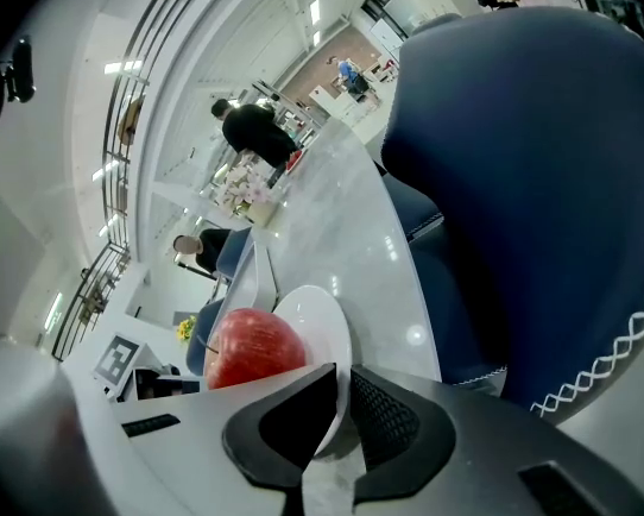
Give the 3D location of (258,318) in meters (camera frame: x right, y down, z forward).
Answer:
(-0.049, 0.045, 0.129)

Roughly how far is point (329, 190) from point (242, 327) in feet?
0.824

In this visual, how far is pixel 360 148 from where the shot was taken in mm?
292

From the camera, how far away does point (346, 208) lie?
22.3 centimetres

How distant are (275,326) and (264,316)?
0.037ft

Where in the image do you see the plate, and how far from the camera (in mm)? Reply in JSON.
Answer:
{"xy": [321, 318], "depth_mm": 142}

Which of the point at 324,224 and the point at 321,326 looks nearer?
the point at 321,326

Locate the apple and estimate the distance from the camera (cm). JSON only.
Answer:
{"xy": [253, 345], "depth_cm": 11.7}

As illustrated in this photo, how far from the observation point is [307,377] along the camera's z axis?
0.275ft

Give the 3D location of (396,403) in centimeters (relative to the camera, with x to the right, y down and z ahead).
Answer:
(2.9, 5.8, 5.4)

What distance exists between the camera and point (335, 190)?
279 millimetres

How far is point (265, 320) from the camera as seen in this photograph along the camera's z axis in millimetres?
130

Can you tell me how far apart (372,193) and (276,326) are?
169 millimetres

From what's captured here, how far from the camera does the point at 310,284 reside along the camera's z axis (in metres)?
0.208

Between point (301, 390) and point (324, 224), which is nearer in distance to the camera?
point (301, 390)

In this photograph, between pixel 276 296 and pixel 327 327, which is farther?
pixel 276 296

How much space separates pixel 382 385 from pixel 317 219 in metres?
0.248

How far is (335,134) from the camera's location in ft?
1.624

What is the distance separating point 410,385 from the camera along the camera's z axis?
63mm
